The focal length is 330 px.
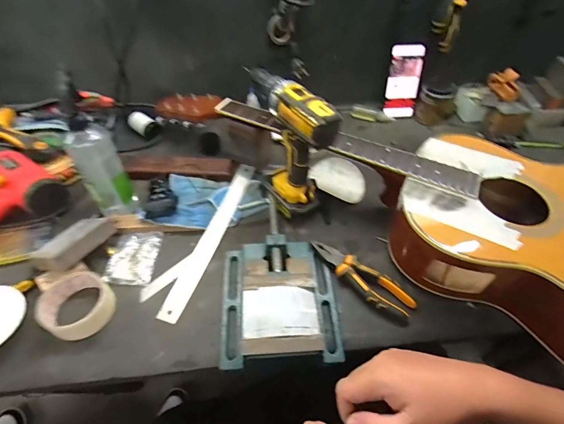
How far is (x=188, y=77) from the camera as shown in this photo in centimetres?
73.2

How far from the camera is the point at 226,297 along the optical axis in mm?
494

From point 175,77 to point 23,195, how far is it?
375 millimetres

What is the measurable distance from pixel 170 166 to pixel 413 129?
0.57 metres

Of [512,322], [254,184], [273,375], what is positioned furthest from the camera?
[254,184]

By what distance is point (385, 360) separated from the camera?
0.36m

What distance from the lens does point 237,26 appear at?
0.69m

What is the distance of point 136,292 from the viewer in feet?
1.63

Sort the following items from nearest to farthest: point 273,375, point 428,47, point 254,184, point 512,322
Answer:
point 512,322
point 273,375
point 254,184
point 428,47

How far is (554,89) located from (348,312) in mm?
784

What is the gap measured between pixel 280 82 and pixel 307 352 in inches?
15.32

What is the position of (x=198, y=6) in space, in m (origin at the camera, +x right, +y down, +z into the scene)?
(-0.166, -0.409, 0.657)

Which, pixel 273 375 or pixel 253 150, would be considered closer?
pixel 273 375

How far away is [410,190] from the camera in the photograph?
500 mm

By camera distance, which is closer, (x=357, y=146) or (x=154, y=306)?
(x=154, y=306)

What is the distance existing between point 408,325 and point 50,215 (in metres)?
0.62

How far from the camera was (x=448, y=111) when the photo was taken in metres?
0.80

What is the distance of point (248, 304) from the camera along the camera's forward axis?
43.6 cm

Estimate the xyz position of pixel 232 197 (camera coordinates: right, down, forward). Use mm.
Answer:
(-93, -28, 625)

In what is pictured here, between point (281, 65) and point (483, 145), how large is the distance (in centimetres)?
43.2

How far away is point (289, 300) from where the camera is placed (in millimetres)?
438

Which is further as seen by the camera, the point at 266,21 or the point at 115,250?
the point at 266,21

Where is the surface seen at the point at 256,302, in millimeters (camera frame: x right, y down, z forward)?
(-33, 119, 437)
